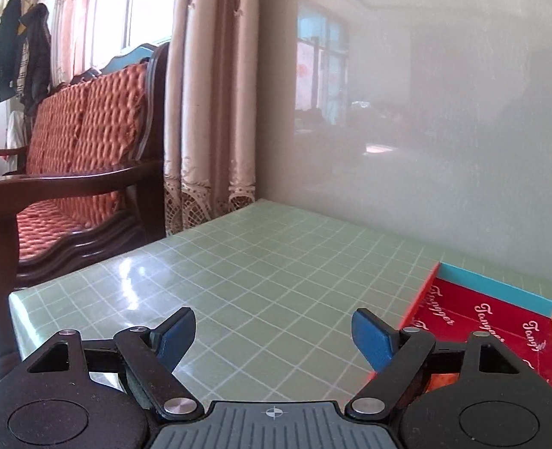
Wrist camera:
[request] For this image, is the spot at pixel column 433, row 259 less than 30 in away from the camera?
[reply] yep
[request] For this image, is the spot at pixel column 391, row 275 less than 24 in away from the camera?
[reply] yep
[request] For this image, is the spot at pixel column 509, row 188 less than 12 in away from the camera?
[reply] nope
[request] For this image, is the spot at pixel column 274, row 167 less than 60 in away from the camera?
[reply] yep
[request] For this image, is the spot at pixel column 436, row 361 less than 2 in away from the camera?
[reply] nope
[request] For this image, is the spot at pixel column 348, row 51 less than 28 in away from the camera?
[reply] yep
